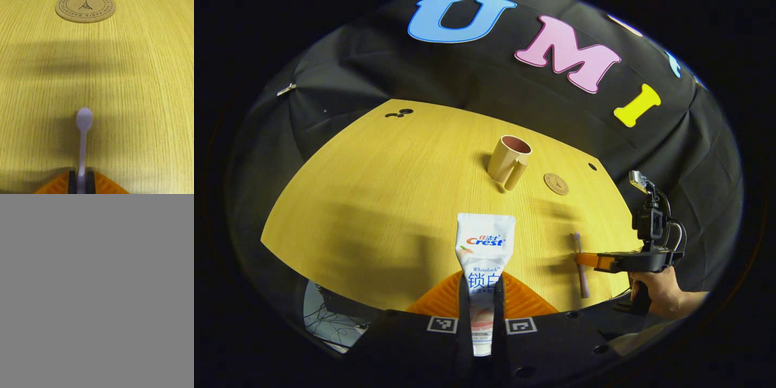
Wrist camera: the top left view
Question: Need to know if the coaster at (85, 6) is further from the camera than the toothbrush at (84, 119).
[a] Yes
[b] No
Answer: a

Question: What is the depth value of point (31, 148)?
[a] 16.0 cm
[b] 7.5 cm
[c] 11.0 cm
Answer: a

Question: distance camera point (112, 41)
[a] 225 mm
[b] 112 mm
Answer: a

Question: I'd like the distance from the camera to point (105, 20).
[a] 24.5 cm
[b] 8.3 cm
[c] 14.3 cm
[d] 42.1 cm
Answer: a

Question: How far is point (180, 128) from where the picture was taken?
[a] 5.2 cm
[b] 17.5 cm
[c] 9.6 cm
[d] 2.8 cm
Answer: b

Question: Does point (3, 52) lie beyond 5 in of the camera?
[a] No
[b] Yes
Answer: b

